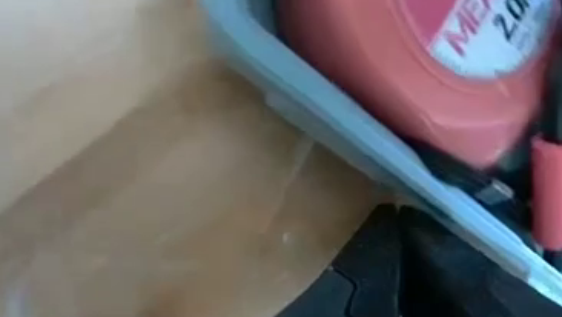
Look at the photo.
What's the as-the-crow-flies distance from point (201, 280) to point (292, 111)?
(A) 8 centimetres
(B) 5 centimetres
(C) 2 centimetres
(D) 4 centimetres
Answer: D
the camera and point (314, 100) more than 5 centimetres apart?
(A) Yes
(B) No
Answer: A
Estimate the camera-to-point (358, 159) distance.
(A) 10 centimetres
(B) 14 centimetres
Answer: A
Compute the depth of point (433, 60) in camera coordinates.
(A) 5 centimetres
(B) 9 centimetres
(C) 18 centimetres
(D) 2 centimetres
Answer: B
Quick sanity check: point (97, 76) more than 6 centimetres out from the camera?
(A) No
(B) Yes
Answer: B
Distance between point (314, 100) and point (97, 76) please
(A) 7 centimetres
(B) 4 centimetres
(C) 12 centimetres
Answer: B
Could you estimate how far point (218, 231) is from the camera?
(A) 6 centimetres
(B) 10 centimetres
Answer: B
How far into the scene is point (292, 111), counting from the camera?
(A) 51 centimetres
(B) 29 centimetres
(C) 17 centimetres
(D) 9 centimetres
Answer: D
